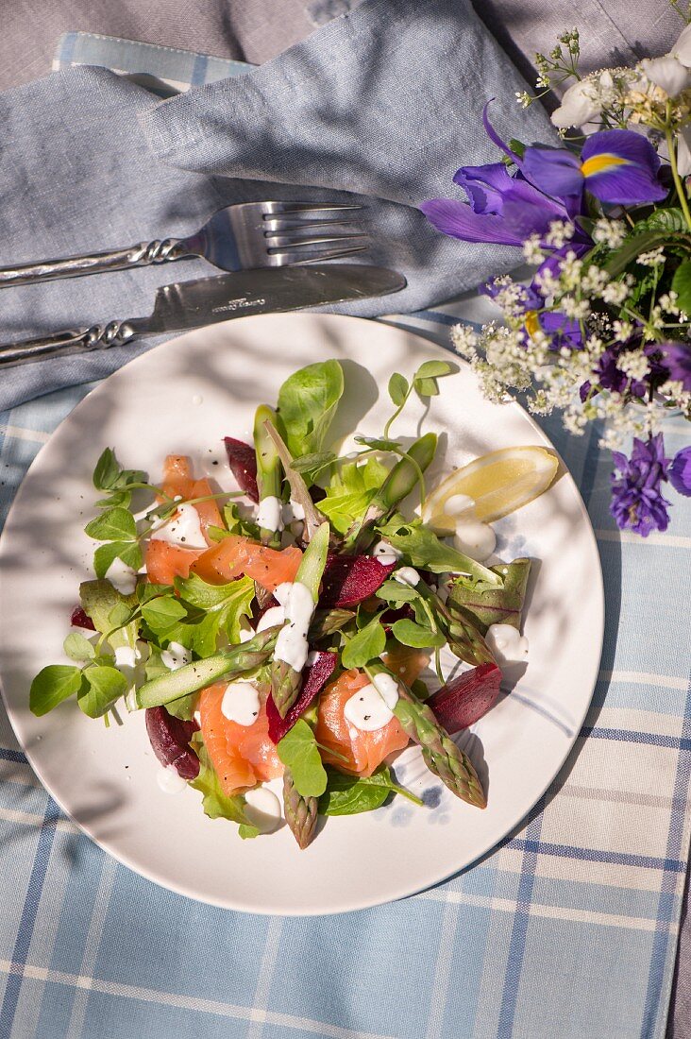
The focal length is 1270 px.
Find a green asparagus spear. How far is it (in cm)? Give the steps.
Location: (311, 581)
Endpoints: (279, 714), (323, 522)
Size in pixels = √((323 - 279)² + (714 - 522)²) = 197 px
Actual size ≈ 8.7 cm
Distance from the camera = focal length × actual size / size in pixels = 1270 × 8.7 / 197 = 56.1 cm
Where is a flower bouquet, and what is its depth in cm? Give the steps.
Location: (596, 264)
Endpoints: (575, 31), (620, 526)
Size in pixels = √((620 - 575)² + (526 - 31)²) = 497 px
Actual size ≈ 18.0 cm
Distance from the camera = focal length × actual size / size in pixels = 1270 × 18.0 / 497 = 46.0 cm
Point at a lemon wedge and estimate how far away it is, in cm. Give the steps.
Location: (490, 487)
Endpoints: (422, 518), (557, 458)
Size in pixels = √((557 - 422)² + (518 - 458)²) = 148 px
Actual size ≈ 6.8 cm
Distance from the camera = focal length × actual size / size in pixels = 1270 × 6.8 / 148 = 58.4 cm
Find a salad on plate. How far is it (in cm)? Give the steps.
Location: (303, 609)
Endpoints: (38, 713), (553, 476)
Size in pixels = √((553 - 38)² + (713 - 476)²) = 567 px
Actual size ≈ 26.0 cm
Distance from the camera = focal length × actual size / size in pixels = 1270 × 26.0 / 567 = 58.2 cm
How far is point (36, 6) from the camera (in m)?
0.64
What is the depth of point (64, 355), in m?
0.61
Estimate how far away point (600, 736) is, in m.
0.60
